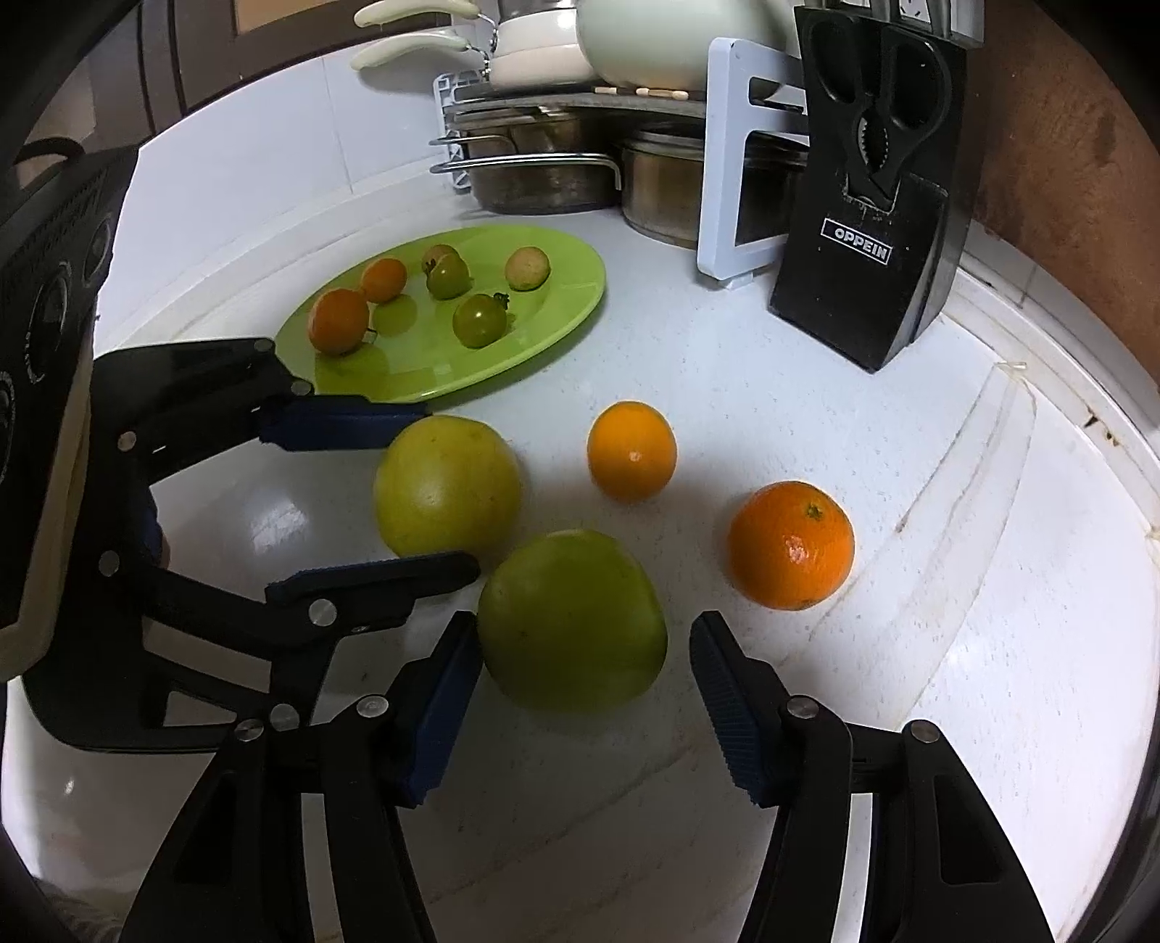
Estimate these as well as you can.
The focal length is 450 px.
Quick check: width of the green fruit at (x=573, y=633) (millimetres)?
43 millimetres
Estimate how far the small orange at (x=791, y=542) lies from the black knife block at (x=863, y=279) in the physical scene. In millimetres, please.
169 millimetres
Tell me the distance between the green fruit at (x=573, y=633) and the plate at (x=417, y=358). In millimetres, please.
188 millimetres
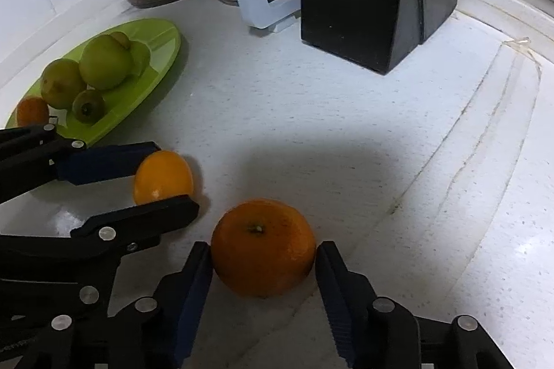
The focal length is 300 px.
Quick check: width of the orange at (x=263, y=242) (millimetres)?
40 millimetres
Estimate how far the orange at (x=263, y=242) lies from the lime green plate at (x=157, y=37) in the physical scene. In millimetres, please.
244 millimetres
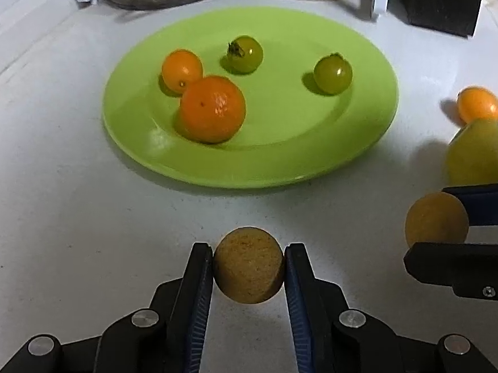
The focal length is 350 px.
Estimate how far the orange at (x=212, y=105) lies from the green plate at (x=297, y=134) in the physical scene. In millimetres, please.
59 millimetres
